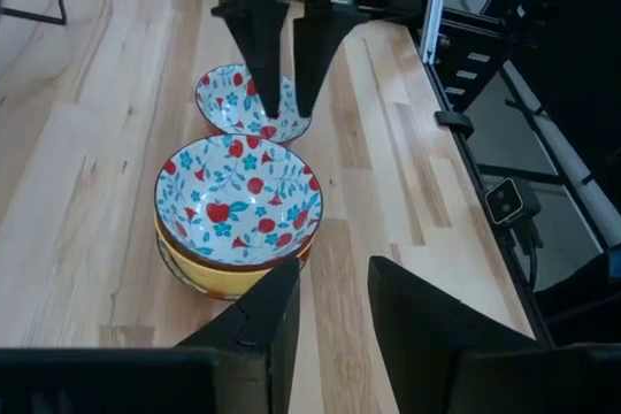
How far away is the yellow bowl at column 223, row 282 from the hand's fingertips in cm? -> ~15.0 cm
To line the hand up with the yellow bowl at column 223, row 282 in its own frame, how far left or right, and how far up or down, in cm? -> left: 6.3 cm, then down: 7.2 cm
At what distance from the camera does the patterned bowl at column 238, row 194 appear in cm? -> ~32.0 cm
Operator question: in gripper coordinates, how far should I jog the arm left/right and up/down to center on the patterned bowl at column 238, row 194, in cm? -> left: 6.7 cm, then down: 4.1 cm
